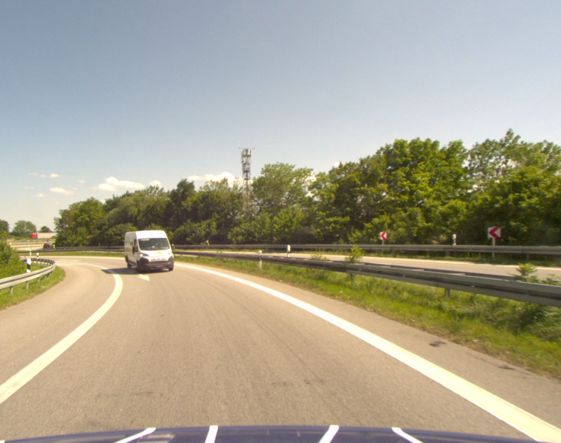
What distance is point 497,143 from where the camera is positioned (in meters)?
31.7

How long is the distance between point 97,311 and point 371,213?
30199 mm

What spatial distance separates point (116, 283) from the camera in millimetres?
15168

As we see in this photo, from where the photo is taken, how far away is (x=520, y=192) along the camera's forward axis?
72.6 ft

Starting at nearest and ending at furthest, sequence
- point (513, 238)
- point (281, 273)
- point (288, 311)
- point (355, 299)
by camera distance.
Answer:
1. point (288, 311)
2. point (355, 299)
3. point (281, 273)
4. point (513, 238)

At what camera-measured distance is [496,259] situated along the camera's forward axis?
65.7ft

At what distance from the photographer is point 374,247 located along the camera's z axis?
26.0m

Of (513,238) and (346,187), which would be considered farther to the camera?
(346,187)

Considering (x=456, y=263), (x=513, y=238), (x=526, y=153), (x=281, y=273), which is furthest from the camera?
(x=526, y=153)

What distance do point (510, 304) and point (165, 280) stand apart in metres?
13.1

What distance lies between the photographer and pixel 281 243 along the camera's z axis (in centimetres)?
3767

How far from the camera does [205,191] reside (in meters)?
57.9

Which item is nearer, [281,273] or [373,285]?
[373,285]

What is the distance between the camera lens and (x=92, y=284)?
49.6ft

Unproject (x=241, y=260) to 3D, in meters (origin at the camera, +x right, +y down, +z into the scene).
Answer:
(-2.57, 2.41, 21.66)

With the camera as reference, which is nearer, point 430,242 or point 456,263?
point 456,263

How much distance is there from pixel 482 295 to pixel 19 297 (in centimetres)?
1264

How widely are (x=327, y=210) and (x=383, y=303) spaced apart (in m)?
27.0

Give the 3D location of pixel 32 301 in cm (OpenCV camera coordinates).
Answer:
(-856, 271, 1075)

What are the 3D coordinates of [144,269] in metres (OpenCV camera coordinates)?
(-7.55, 2.61, 18.48)

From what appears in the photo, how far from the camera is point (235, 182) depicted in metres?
59.6

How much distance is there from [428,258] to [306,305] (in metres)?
14.6

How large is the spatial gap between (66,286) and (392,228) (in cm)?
2424
